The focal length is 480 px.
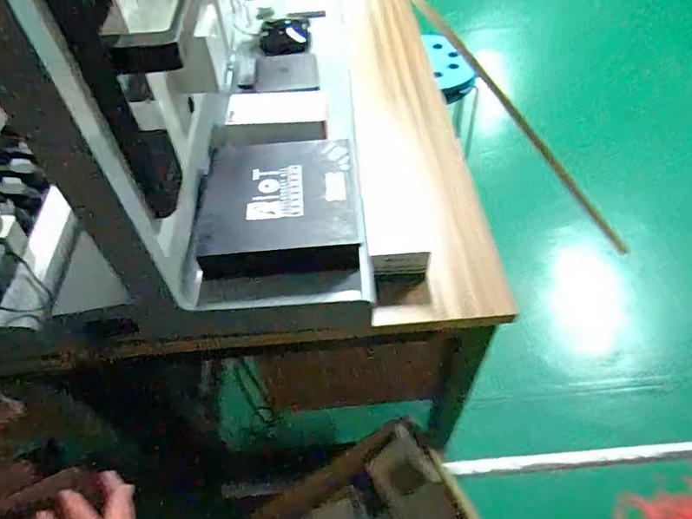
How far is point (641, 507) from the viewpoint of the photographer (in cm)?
114.2

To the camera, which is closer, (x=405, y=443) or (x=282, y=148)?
(x=282, y=148)

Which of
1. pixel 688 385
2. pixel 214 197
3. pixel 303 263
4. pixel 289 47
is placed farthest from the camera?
pixel 688 385

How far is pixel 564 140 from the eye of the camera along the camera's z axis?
1.990m

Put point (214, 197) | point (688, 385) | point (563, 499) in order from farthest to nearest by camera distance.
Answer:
point (688, 385) > point (563, 499) > point (214, 197)

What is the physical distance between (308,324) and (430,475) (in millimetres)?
601

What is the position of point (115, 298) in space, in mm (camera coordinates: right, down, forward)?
(-284, 49, 597)

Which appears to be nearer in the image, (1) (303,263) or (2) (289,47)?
(1) (303,263)

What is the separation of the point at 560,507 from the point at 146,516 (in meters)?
0.964

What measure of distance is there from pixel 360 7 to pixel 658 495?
58.47 inches

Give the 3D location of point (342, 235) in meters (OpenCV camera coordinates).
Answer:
(-0.004, -0.030, 0.598)

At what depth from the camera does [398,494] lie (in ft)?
3.495

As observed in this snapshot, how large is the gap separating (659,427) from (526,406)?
0.374 m

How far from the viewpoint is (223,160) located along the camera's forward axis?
2.406ft

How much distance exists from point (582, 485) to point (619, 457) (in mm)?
140

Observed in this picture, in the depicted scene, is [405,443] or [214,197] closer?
[214,197]

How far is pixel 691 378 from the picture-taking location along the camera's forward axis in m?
1.452

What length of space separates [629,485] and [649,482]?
4.3cm

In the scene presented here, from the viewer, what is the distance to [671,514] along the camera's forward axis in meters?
1.106

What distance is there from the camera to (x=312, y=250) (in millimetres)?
603

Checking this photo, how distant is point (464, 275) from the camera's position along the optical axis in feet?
5.638

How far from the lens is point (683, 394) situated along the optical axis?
4.702 ft

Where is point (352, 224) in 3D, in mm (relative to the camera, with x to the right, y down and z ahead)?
(8, -44, 605)
